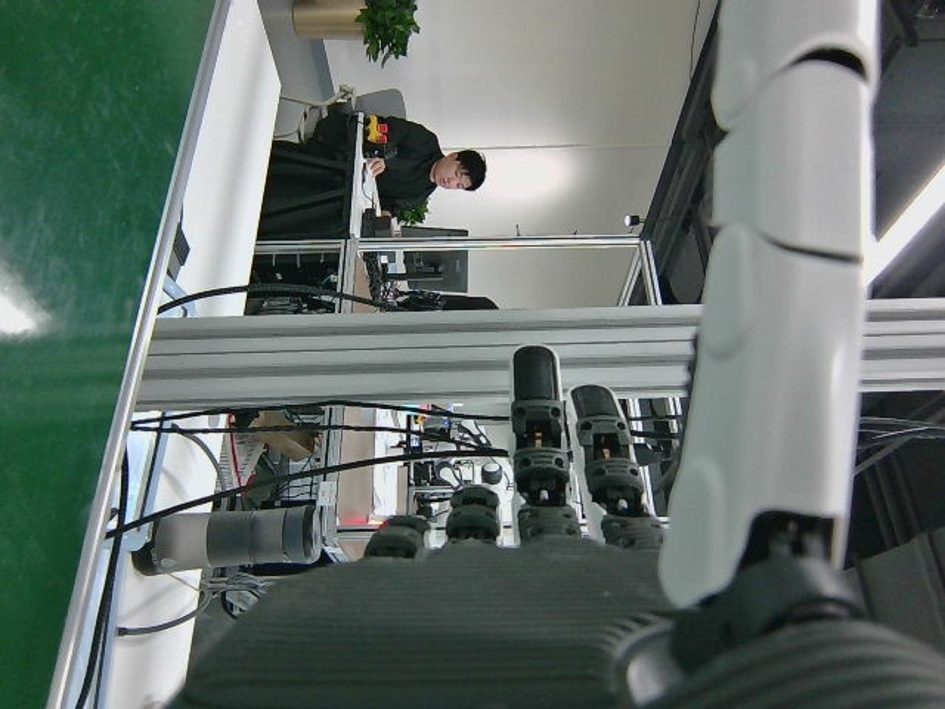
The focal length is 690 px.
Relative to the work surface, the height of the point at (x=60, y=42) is 0 inches.
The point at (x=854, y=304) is 7 inches above the work surface.
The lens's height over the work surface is 6 inches.
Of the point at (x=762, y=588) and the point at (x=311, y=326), the point at (x=311, y=326) is lower.
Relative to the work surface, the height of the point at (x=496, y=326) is 7 inches.
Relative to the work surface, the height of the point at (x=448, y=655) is 6 inches.
